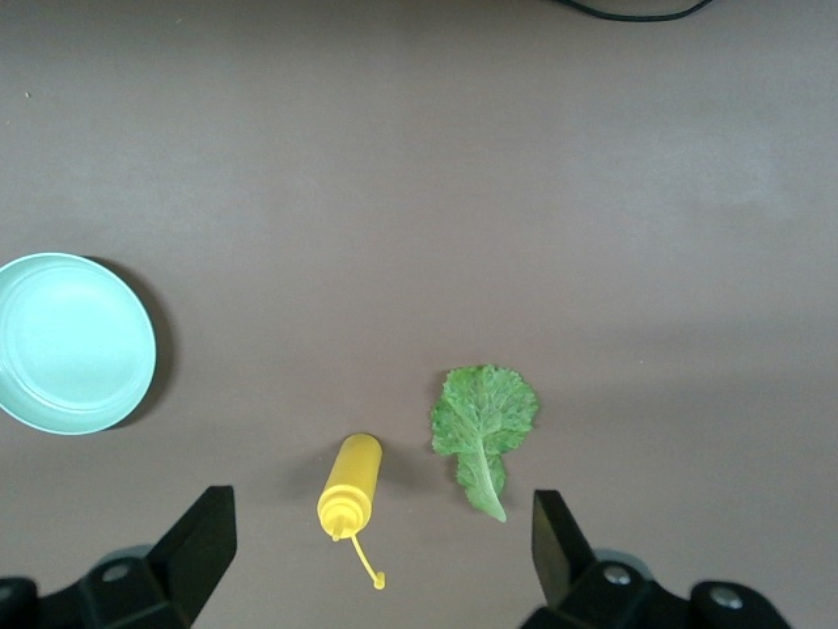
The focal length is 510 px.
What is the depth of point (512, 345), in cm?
56.1
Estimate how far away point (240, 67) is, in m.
0.521
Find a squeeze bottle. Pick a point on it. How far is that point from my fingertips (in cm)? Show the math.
Where the fingertips would meet: pixel (388, 501), depth: about 16.4 cm
Squeeze bottle: pixel (348, 488), depth: about 44.3 cm
Ahead = object depth - fingertip depth = 44.3 - 16.4 = 27.9 cm
Right of the fingertips: about -5.3 cm
Down from the fingertips: about 9.0 cm
Straight-line distance = sqrt(ahead^2 + right^2 + down^2) = sqrt(27.9^2 + (-5.3)^2 + 9.0^2) = 29.8 cm
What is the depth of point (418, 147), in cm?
53.2
